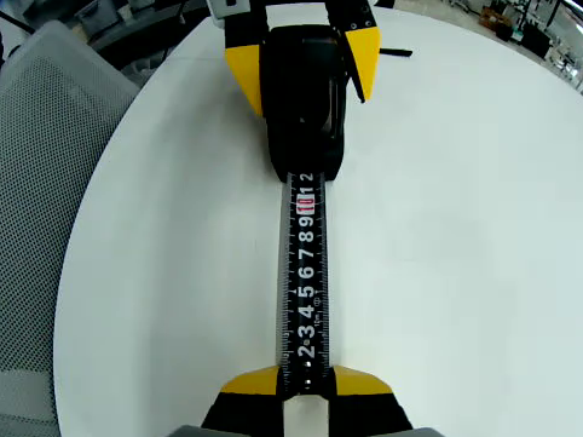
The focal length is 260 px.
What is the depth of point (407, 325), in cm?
13.1
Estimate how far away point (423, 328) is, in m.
0.13
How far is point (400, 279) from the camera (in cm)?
14.0
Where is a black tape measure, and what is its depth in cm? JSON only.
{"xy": [302, 269], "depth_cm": 13.2}
